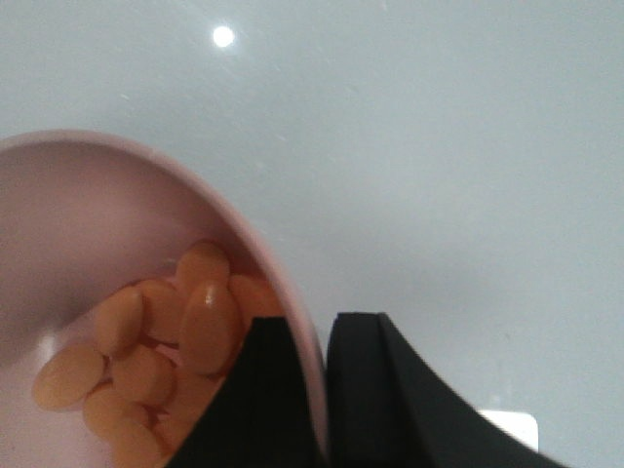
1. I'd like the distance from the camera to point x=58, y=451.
151 millimeters
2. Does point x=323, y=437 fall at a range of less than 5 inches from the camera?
yes
